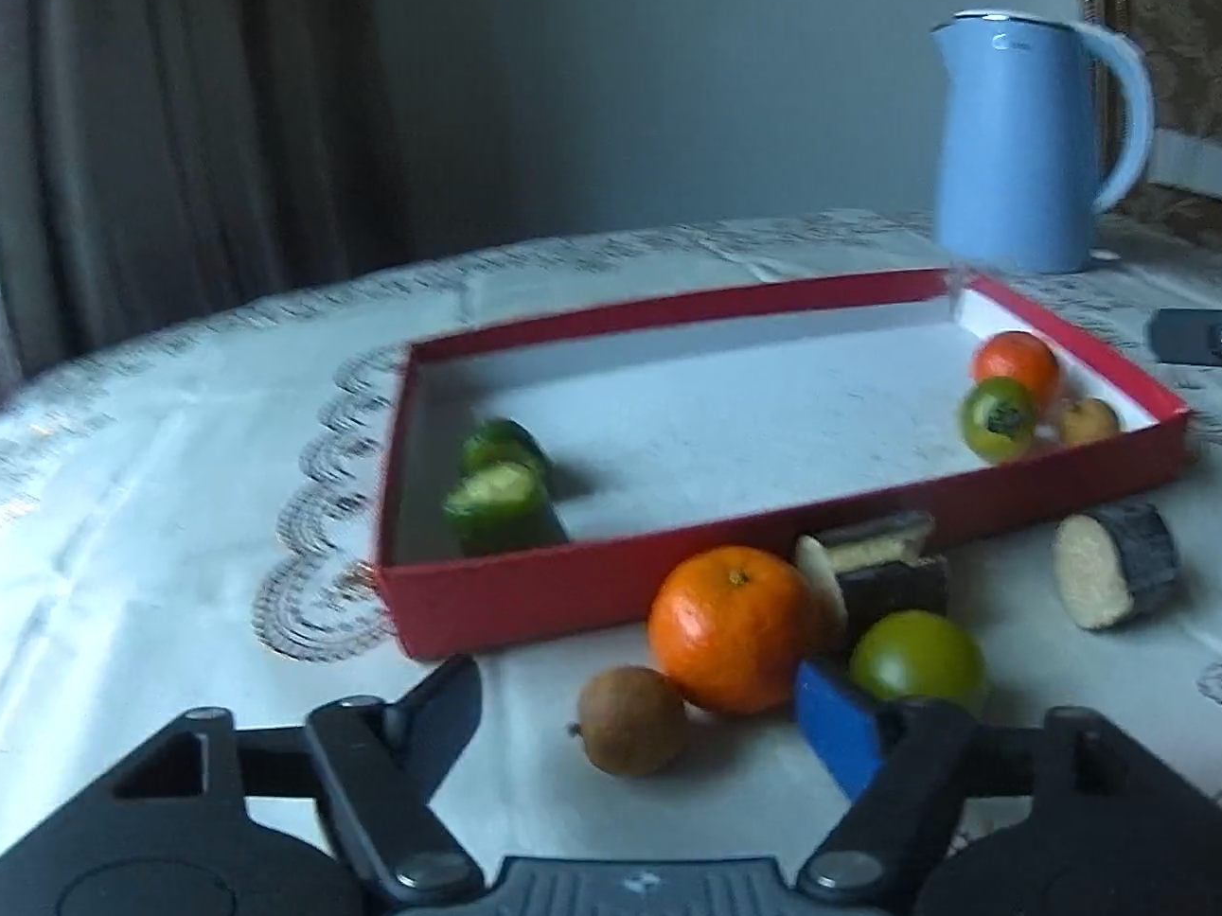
In this photo, which edge of the brown fruit seen at 633,720 faces toward the green fruit seen at 1000,419: right or left?
Answer: Right.
Treated as a south-up map, would the green fruit seen at 1000,419 lie to the north of the brown fruit seen at 633,720?
Answer: No.
The green fruit seen at 1000,419 should sit in the middle of the final image. Trimming is not allowed, only adding canvas: which side, left or right?
Answer: Right.
When painting this scene from back to front, would the brown fruit seen at 633,720 be painted before the green fruit seen at 1000,419?
Answer: No.
